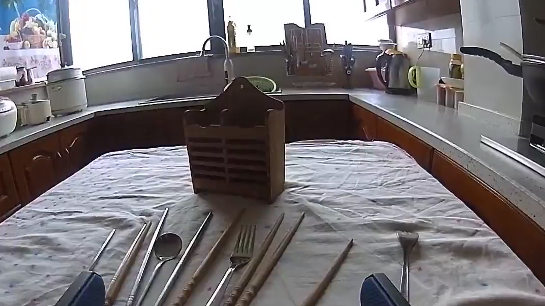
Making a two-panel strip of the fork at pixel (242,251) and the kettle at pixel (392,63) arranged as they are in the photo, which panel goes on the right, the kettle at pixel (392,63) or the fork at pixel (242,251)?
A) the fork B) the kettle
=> B
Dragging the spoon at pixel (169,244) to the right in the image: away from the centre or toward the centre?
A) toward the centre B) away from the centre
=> A
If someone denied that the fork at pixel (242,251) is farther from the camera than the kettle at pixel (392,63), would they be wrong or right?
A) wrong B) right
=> B
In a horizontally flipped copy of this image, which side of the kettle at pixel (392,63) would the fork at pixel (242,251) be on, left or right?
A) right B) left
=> A
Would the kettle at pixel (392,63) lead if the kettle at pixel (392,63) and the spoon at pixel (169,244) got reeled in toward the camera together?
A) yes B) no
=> B
